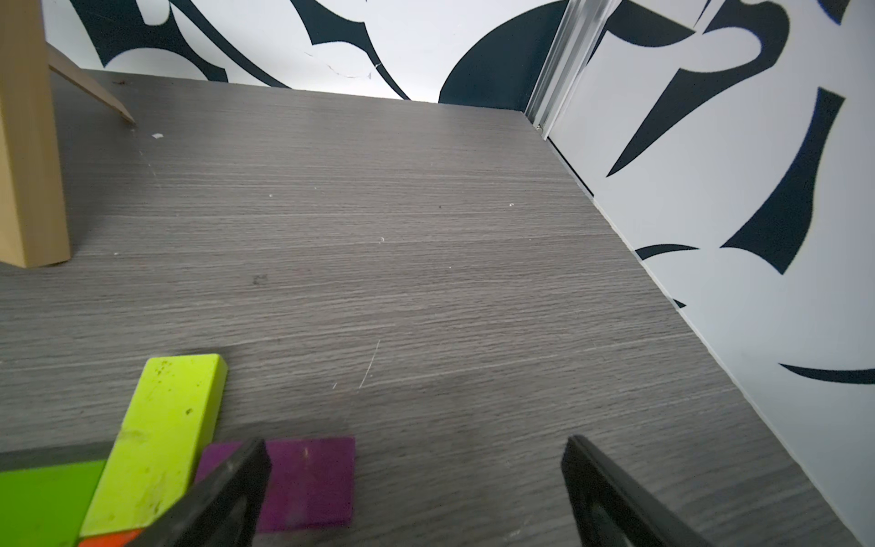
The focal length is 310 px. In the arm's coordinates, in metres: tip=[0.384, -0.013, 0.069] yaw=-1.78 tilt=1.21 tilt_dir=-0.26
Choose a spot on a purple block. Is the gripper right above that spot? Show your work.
Purple block: at (312, 483)
Spot straight below the gripper: (407, 486)
Gap right in the picture ≈ -0.038 m
Gap up in the picture ≈ -0.002 m
Picture right, in the arm's axes = (cos(yaw), sin(yaw)) = (cos(-1.78), sin(-1.78)) = (-0.208, -0.978)
Picture up, in the arm's axes = (-sin(yaw), cos(yaw)) = (0.978, -0.208)
Move = gap right × picture right + gap up × picture up = -0.038 × (-0.208, -0.978) + (-0.002) × (0.978, -0.208) = (0.006, 0.038) m
Target = tip + move = (0.384, -0.013) + (0.006, 0.038) = (0.390, 0.025) m
Distance to move = √(0.006² + 0.038²) = 0.038 m
Lined up (within 0.02 m)? 0.038 ≥ 0.02, so no
